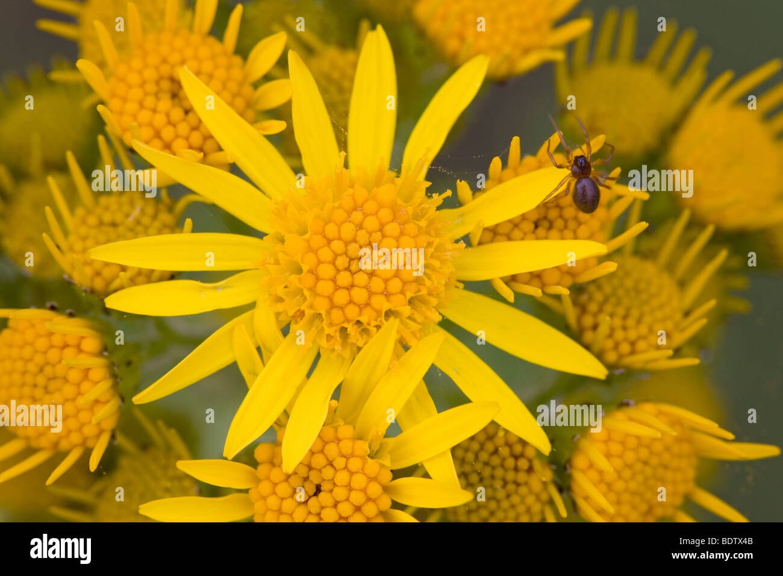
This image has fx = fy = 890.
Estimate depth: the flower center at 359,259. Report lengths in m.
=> Roughly 0.038 metres
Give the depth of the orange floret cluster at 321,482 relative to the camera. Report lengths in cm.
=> Roughly 3.9 centimetres
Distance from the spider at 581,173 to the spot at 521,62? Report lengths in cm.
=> Roughly 0.8 centimetres
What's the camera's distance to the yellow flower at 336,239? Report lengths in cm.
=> Roughly 3.8 centimetres
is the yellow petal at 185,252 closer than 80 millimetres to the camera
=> Yes
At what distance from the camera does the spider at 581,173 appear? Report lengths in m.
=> Roughly 0.040 metres
